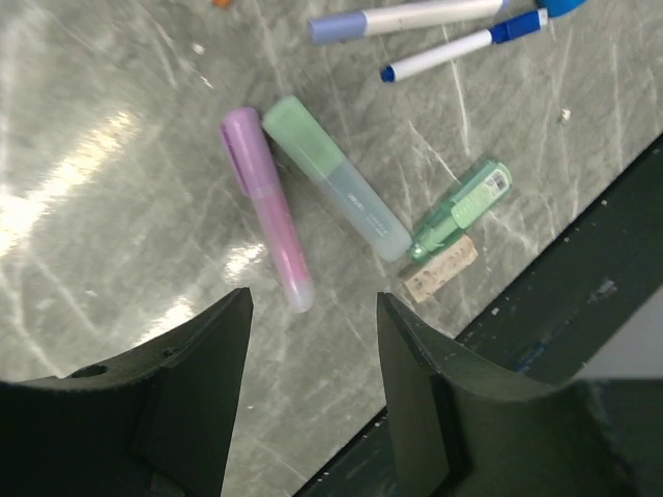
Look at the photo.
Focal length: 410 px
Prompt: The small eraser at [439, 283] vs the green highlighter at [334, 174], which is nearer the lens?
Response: That's the green highlighter.

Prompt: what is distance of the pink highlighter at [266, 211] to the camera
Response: Somewhere near 21.9 cm.

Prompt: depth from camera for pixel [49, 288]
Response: 21.5 cm from the camera.

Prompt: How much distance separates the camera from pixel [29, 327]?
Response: The camera is 21.7 cm from pixel [29, 327].

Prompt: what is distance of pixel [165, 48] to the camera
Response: About 20.2 cm from the camera.

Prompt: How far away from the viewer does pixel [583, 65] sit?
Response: Estimated at 27.6 cm.

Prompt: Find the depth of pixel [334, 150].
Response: Estimated at 22.4 cm.

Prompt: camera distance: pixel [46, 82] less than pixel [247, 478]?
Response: Yes.

